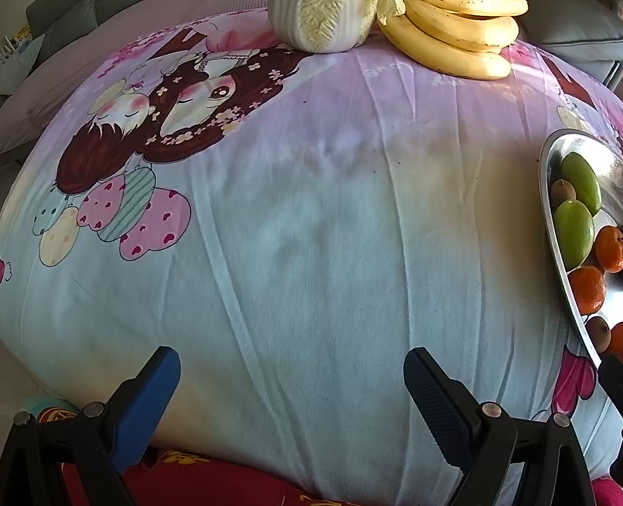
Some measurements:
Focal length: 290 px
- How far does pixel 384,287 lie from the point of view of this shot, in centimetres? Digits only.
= 16.0
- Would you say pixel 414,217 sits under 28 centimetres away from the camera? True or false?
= True
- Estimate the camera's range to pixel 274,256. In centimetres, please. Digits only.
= 17.5
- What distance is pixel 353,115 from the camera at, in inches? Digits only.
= 8.4
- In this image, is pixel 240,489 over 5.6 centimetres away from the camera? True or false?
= True
